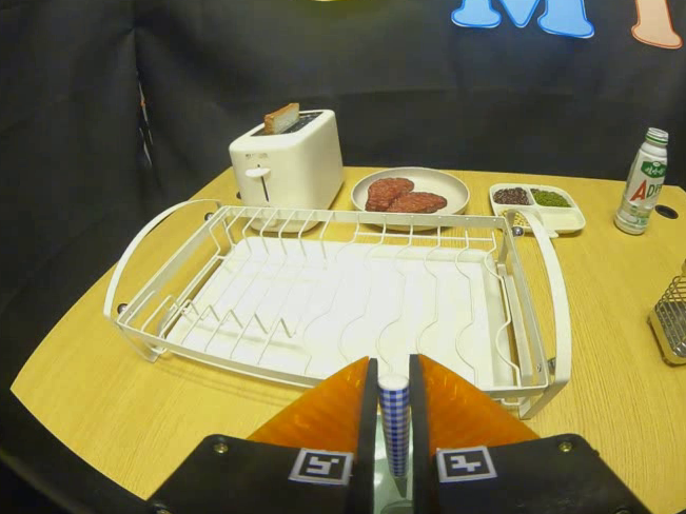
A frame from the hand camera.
Operator: Guess how far pixel (202,155) is from the lens. Report lengths in mm.
Robot: about 891 millimetres
Operator: What's the range from the camera to pixel (431,24) (mm)?
Robot: about 577 millimetres
Operator: Say the depth of the bottle at (643,181). Report lengths in mm.
Robot: about 361 millimetres
Operator: Estimate the camera's range to the small divided tray at (537,205). Report lengths in mm.
Robot: about 504 millimetres
Operator: What is the depth value of the white toaster at (287,160) (mm)?
Robot: about 454 millimetres
